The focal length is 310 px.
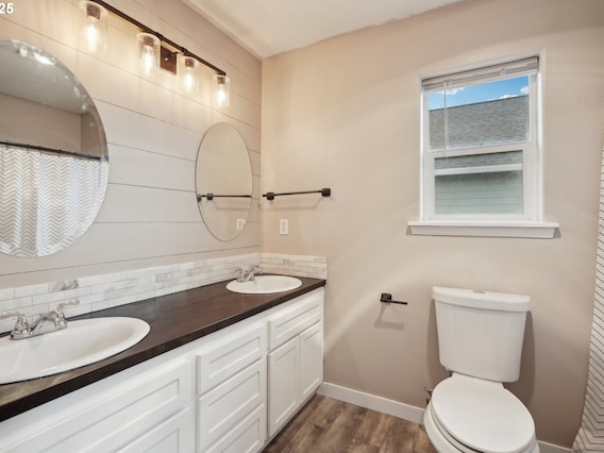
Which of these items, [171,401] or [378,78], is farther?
[378,78]

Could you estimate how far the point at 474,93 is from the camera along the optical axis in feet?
5.91

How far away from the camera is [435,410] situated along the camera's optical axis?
4.06ft

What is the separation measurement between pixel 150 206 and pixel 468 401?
173 cm

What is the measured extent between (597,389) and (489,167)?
1180 mm

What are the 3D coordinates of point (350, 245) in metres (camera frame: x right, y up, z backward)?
(0.32, -0.12, -2.05)

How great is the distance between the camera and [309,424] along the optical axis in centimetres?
183

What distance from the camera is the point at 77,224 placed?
4.29 ft

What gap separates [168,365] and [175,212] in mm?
901

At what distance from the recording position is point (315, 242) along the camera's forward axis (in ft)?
7.14

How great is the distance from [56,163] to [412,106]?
184cm

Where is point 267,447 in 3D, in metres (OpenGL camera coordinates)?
(-0.18, -1.18, -1.64)

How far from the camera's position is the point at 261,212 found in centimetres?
239

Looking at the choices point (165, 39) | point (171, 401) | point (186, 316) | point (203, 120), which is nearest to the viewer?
point (171, 401)

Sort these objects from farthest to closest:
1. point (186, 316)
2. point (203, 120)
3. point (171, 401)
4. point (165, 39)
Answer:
1. point (203, 120)
2. point (165, 39)
3. point (186, 316)
4. point (171, 401)

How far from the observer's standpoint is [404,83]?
6.20ft

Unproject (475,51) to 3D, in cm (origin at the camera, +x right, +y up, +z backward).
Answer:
(97, 98, -171)

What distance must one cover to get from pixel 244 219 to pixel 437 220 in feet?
4.25

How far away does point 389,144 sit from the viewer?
192 centimetres

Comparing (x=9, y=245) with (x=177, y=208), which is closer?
(x=9, y=245)

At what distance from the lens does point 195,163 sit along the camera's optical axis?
1.84 meters

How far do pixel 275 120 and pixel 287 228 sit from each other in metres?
0.83

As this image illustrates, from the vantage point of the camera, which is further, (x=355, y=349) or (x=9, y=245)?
(x=355, y=349)
